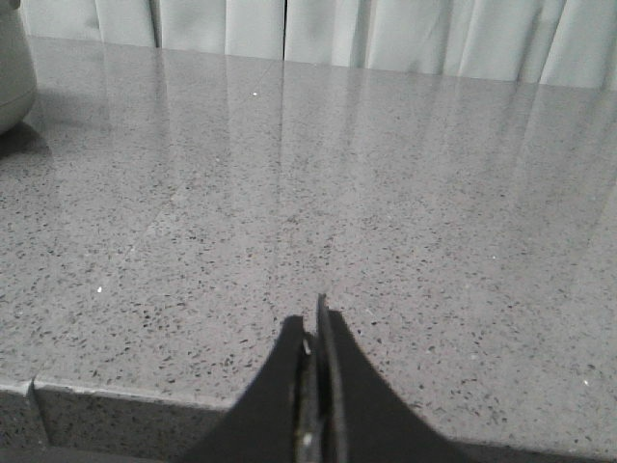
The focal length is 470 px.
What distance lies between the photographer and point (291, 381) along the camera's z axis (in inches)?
3.26

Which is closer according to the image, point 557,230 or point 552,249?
point 552,249

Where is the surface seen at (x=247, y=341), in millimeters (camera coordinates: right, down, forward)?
(-26, 54, 213)

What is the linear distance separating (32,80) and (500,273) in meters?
0.385

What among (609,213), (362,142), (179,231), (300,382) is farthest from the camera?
(362,142)

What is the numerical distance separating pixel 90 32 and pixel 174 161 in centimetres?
50.5

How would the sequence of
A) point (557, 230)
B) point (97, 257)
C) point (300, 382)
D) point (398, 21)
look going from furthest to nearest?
point (398, 21) > point (557, 230) > point (97, 257) > point (300, 382)

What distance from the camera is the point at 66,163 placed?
359mm

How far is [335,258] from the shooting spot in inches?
10.85

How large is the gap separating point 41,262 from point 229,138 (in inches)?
8.49

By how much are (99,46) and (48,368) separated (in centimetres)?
65.3

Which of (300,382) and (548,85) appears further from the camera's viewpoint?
(548,85)

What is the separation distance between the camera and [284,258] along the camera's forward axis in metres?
0.271

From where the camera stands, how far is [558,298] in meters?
0.258

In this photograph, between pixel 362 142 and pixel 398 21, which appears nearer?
pixel 362 142

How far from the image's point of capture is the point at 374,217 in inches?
12.66

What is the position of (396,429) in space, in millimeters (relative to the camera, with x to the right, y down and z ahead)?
(13, 30, 68)

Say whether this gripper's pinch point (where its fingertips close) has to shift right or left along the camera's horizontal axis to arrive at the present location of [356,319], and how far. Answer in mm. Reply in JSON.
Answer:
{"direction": "right", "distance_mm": 22}

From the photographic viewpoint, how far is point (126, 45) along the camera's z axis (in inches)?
29.30

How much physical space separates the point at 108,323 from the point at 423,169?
0.280 meters

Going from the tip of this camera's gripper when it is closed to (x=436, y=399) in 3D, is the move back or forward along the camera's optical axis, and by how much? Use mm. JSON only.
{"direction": "forward", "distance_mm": 77}

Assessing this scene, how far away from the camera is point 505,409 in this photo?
19.1 cm

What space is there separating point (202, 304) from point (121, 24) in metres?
0.655

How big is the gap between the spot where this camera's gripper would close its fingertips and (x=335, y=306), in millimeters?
123

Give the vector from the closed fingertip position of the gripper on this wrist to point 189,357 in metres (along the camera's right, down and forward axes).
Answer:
(-0.053, 0.027, 0.087)

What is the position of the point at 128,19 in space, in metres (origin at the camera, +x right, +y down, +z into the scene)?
(-0.272, -0.308, 0.735)

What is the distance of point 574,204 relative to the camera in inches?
14.29
